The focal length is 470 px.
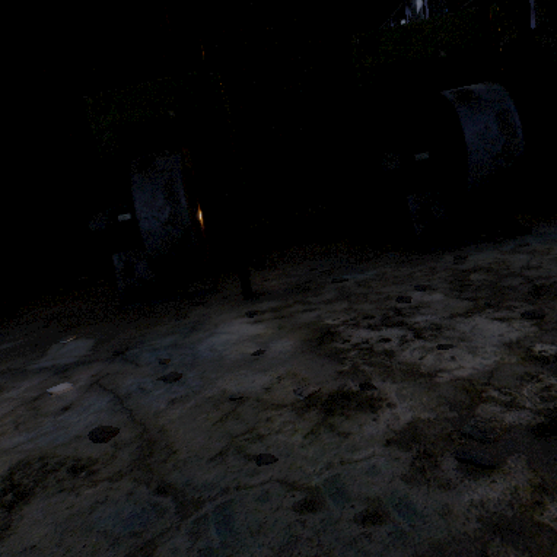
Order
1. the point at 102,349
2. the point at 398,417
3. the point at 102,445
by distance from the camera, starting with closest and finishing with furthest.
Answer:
the point at 398,417 < the point at 102,445 < the point at 102,349

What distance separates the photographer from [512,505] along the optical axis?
73.1 inches

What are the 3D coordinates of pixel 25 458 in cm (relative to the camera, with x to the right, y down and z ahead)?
(-156, 111, 272)

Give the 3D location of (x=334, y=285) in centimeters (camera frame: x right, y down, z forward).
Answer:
(62, 8, 543)

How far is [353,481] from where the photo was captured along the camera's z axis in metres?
2.11

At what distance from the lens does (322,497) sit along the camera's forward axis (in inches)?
80.0

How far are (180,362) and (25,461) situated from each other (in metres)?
1.43

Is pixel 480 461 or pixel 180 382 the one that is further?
pixel 180 382

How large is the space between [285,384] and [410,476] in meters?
1.20

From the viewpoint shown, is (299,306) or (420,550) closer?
(420,550)

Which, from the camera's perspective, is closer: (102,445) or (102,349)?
(102,445)

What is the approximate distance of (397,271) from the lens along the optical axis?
217 inches

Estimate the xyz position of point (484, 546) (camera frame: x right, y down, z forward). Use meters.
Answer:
(0.71, 0.93, 1.69)

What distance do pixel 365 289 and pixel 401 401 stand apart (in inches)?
94.8

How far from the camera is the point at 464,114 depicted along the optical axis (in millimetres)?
5750

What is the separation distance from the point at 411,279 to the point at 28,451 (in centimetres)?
392

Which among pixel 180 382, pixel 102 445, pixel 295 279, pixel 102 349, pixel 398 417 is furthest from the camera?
pixel 295 279

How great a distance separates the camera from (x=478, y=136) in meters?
5.69

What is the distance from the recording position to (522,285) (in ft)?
14.2

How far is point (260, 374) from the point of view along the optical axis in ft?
11.1

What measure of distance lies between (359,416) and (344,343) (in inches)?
43.0

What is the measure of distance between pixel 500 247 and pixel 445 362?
10.5 ft

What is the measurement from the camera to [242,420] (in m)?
2.77
